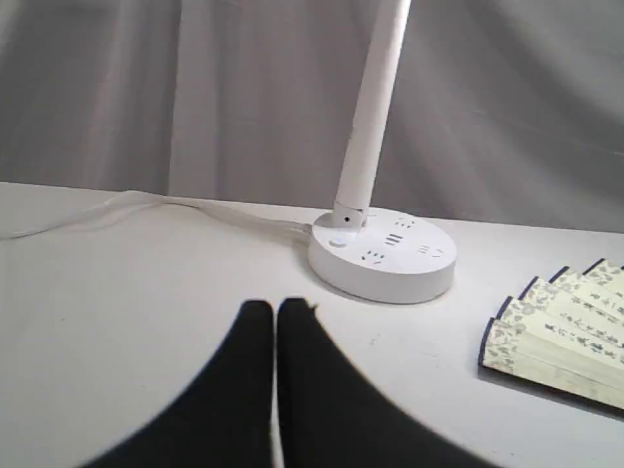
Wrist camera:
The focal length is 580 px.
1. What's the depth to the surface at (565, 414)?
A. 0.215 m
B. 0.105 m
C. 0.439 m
C
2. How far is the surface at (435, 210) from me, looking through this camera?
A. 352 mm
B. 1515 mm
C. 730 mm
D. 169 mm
B
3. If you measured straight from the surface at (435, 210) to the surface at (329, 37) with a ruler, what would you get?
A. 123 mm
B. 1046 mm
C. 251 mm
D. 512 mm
D
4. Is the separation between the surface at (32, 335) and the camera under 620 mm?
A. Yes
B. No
A
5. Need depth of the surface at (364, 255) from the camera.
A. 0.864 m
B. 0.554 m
B
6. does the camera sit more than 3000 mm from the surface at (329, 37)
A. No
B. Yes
A
